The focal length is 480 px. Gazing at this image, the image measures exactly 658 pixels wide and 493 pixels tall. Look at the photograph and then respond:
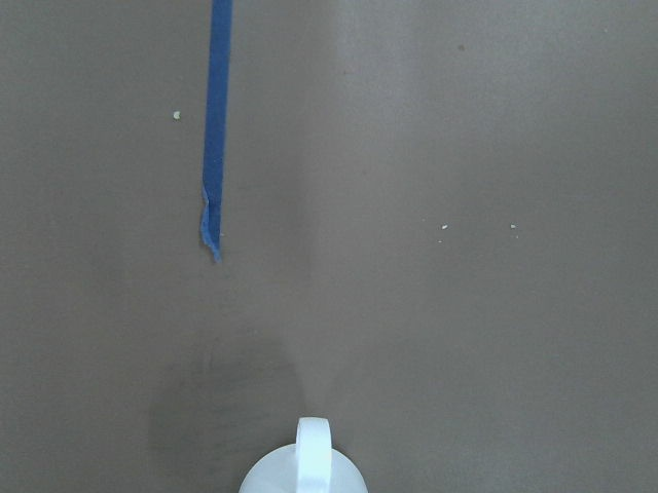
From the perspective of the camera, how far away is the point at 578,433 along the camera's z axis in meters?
0.237

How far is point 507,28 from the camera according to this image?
234 mm

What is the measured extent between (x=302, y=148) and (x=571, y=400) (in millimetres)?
180

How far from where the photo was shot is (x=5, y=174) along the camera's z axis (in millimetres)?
215

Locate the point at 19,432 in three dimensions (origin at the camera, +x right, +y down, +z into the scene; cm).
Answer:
(-14.3, 8.4, 21.8)

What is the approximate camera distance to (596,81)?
23.6 centimetres

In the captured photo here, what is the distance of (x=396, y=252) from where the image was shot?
0.745 ft

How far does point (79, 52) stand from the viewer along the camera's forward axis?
218 millimetres

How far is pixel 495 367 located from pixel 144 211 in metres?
0.182

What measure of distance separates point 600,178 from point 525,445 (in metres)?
0.137

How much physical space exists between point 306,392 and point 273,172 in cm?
10.5

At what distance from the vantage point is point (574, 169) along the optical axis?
23.5 cm

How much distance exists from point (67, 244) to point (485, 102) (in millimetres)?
208

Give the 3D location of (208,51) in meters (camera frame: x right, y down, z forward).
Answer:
(-0.056, -0.092, 0.223)

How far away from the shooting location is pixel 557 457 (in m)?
0.236

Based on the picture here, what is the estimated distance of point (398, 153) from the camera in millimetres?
228

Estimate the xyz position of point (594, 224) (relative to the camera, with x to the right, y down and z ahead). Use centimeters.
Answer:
(13.1, -1.2, 23.6)

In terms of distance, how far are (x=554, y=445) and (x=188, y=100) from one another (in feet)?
0.796
